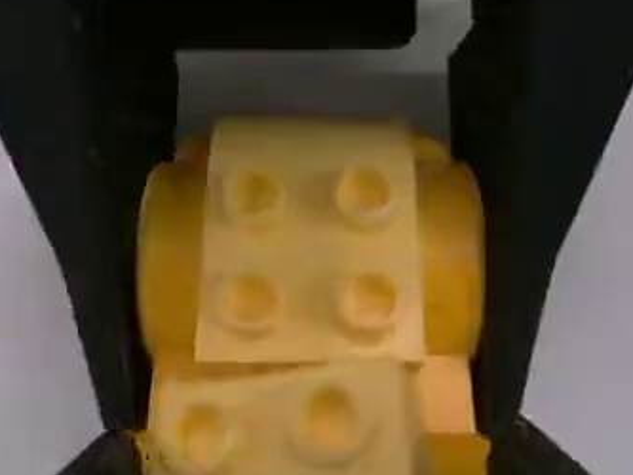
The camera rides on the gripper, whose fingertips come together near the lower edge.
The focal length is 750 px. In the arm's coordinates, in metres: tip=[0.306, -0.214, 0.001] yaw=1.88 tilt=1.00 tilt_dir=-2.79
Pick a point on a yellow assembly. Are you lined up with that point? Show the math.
Yellow assembly: pixel (291, 462)
Spot straight below the gripper: (318, 462)
Gap right in the image ≈ -0.003 m
Gap up in the image ≈ -0.002 m
Image right, in the arm's axes = (cos(yaw), sin(yaw)) = (cos(1.88), sin(1.88)) = (-0.304, 0.953)
Image up, in the arm's axes = (-sin(yaw), cos(yaw)) = (-0.953, -0.304)
Move = gap right × image right + gap up × image up = -0.003 × (-0.304, 0.953) + (-0.002) × (-0.953, -0.304) = (0.003, -0.002) m
Goal = tip + move = (0.306, -0.214) + (0.003, -0.002) = (0.309, -0.216) m
Length of the move = √(0.003² + (-0.002)²) = 0.004 m
Lined up (within 0.02 m)? 0.004 < 0.02, so yes
